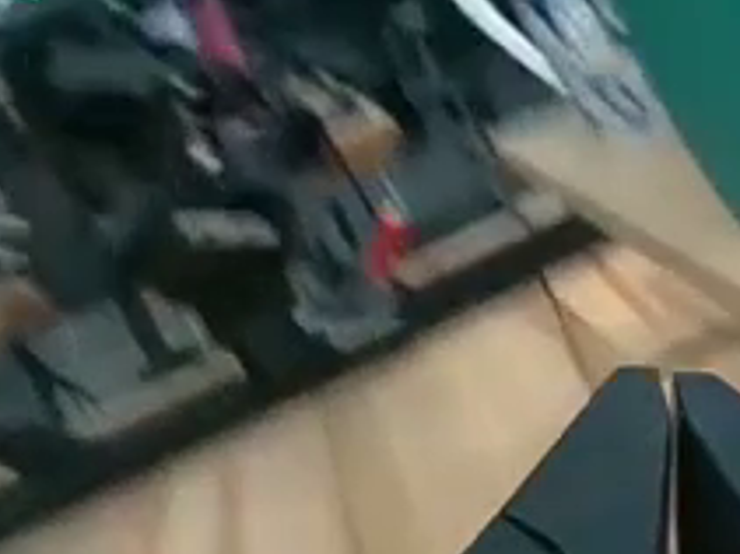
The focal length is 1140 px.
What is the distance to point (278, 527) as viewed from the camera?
61.6 cm

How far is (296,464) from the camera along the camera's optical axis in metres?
0.681

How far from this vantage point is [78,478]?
78.3 centimetres

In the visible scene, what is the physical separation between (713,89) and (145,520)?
52.0 centimetres

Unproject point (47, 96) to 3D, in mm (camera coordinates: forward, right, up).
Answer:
(630, -163, 95)

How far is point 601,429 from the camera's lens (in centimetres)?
8.9

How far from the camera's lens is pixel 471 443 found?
1.978ft

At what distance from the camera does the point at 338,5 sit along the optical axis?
482.2cm

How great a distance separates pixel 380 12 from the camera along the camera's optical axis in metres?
4.835

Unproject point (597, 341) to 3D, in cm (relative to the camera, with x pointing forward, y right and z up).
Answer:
(64.7, 13.1, -3.7)

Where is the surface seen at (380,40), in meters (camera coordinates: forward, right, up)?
(4.852, 0.059, 0.996)

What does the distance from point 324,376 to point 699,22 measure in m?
0.553

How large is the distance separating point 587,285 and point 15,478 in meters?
0.403

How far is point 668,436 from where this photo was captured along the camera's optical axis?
0.289ft

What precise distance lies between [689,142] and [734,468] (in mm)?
216

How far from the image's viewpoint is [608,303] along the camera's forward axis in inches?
27.10
